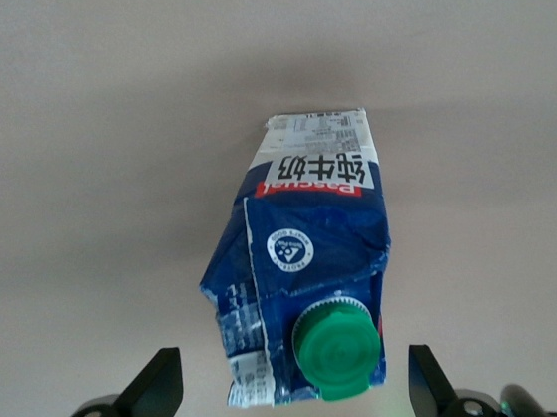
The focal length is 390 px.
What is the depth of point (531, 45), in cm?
27.3
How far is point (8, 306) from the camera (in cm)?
39.4
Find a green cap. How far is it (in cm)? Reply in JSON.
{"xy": [334, 337], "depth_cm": 13.3}
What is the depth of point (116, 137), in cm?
30.9
